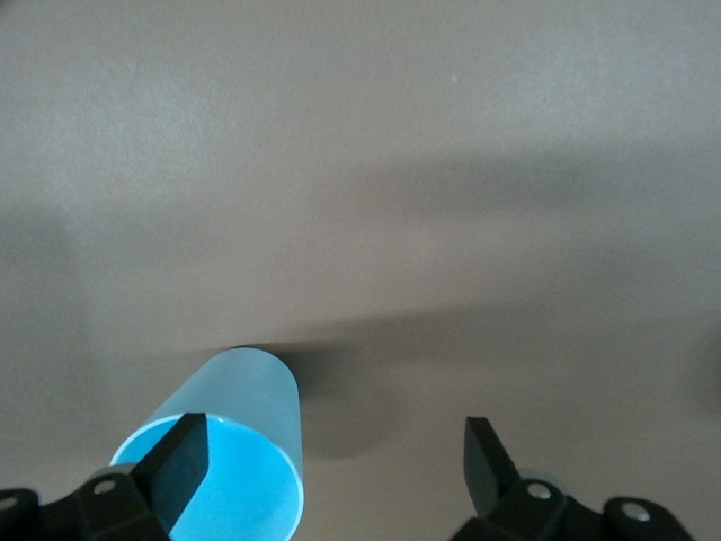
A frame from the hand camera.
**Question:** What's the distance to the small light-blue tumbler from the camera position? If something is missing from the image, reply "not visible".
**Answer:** 23.7 centimeters from the camera.

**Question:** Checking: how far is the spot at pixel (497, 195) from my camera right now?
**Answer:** I'd estimate 22.7 centimeters.

